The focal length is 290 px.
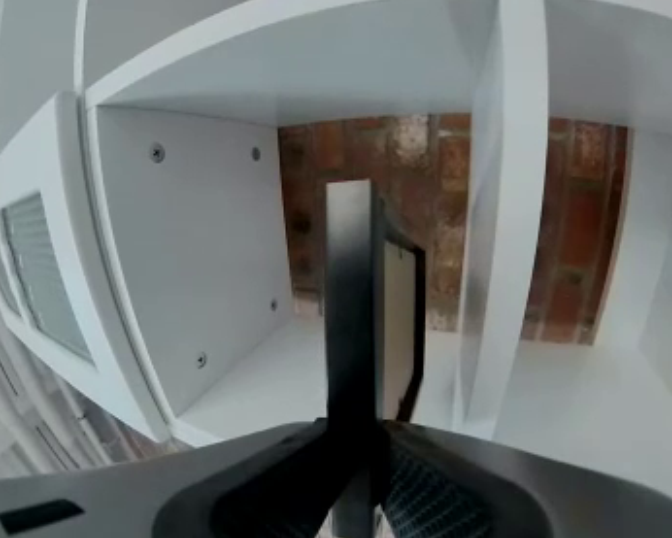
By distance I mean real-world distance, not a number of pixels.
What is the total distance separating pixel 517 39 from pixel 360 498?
0.167 m

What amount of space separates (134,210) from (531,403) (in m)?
0.362

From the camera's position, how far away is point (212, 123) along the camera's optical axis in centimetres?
24.8

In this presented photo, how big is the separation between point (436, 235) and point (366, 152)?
0.152m

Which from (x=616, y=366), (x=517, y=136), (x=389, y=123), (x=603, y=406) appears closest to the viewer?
(x=517, y=136)

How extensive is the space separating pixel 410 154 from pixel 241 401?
13.94 inches

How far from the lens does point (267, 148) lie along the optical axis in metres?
0.330

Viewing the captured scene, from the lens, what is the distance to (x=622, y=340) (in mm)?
259

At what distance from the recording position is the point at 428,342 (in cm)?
33.1

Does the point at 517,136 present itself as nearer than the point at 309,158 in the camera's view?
Yes

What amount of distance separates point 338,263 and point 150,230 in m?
0.182

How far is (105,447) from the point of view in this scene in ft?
3.942

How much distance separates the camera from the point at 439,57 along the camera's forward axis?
0.418ft

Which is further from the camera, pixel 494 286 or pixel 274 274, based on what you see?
pixel 274 274

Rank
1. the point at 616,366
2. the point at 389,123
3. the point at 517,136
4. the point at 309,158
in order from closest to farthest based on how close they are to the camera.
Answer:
the point at 517,136 → the point at 616,366 → the point at 389,123 → the point at 309,158

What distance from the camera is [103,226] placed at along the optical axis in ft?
0.585

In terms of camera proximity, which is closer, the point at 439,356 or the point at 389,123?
the point at 439,356

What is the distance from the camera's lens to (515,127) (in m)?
0.079

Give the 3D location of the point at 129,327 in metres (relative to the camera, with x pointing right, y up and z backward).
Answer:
(-0.164, -0.045, -0.206)

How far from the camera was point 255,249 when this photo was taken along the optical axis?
33.1 centimetres

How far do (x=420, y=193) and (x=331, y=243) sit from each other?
32.3 centimetres

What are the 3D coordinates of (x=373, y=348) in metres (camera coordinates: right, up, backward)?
(0.012, -0.026, -0.094)

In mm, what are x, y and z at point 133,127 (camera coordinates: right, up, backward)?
(-147, 101, -179)
